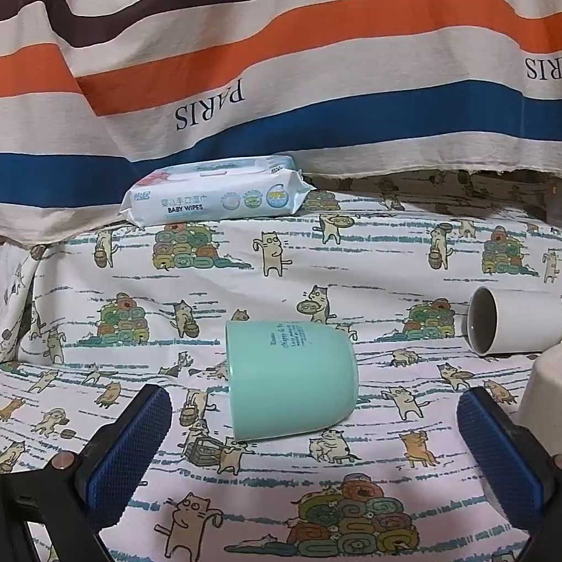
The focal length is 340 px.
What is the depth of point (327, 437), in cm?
25.0
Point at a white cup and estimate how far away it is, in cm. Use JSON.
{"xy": [505, 320], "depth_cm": 32.8}
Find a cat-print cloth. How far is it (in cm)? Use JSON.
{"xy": [364, 527], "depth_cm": 16.5}
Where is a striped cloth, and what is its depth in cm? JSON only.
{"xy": [118, 50], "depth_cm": 29.4}
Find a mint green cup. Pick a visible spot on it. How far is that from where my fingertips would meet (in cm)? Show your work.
Where the fingertips would meet: pixel (311, 378), depth ~ 13.1 cm
Mint green cup: pixel (290, 373), depth ~ 21.6 cm
Ahead = object depth - fingertip depth = 21.6 - 13.1 = 8.5 cm
Right of the fingertips ~ -1.4 cm
Down from the fingertips ~ 1.9 cm
Straight-line distance = sqrt(ahead**2 + right**2 + down**2) = sqrt(8.5**2 + (-1.4)**2 + 1.9**2) = 8.8 cm
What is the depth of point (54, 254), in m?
0.332
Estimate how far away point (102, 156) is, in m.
0.348
